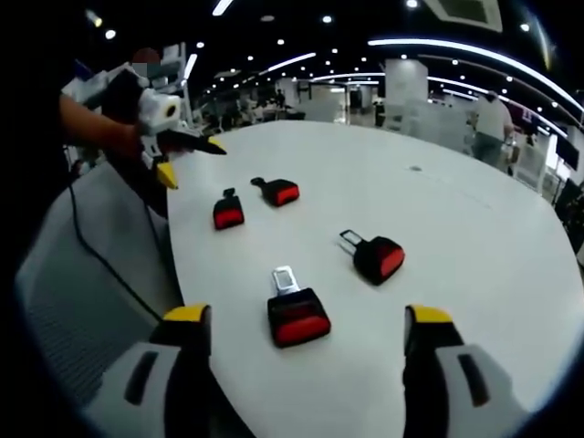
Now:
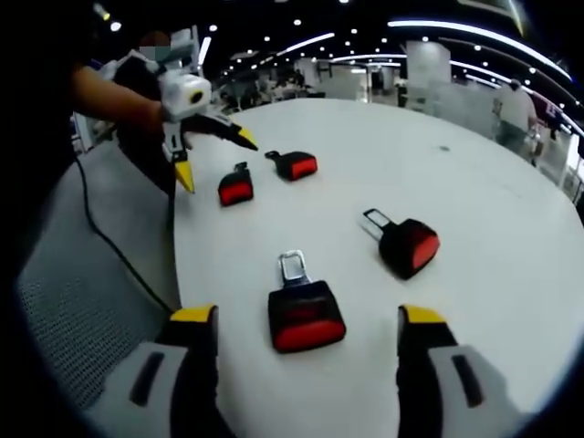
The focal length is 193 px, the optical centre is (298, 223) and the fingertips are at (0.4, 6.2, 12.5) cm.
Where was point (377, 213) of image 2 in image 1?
[351, 233]
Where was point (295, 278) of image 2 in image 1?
[286, 288]
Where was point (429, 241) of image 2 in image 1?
[395, 254]
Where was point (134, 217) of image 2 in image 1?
[130, 241]
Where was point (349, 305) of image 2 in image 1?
[331, 307]
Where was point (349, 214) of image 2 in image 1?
[327, 235]
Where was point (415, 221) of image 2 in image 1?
[383, 238]
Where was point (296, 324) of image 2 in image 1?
[291, 321]
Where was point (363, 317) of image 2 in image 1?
[344, 315]
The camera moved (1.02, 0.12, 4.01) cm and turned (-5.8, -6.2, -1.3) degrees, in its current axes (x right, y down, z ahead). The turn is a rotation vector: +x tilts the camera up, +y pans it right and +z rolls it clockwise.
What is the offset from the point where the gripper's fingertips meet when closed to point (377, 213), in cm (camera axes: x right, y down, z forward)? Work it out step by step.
In image 1: (351, 233)
Lens distortion: small
Without the rotation = (351, 233) rotated by (5.8, 6.2, 1.3) degrees = (374, 215)
Shift in x = 374 - 377 = -3 px, too small to triangulate
Estimated depth ~ 20.9 cm
Right of the camera ~ 9.1 cm
Down from the camera ~ -1.2 cm
From the fingertips = (right, down, depth) - fingertips = (9.1, -1.2, 20.9) - (0.4, 6.2, 12.5) = (8.7, -7.4, 8.4) cm
Between the fingers? no
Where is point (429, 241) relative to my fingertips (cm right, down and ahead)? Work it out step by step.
In image 1: (395, 254)
Lens distortion: too large to triangulate
Estimated depth ~ 14.2 cm
Right of the camera ~ 11.6 cm
Down from the camera ~ 1.6 cm
From the fingertips = (right, down, depth) - fingertips = (11.6, 1.6, 14.2) - (0.4, 6.2, 12.5) = (11.2, -4.6, 1.7) cm
Between the fingers? no
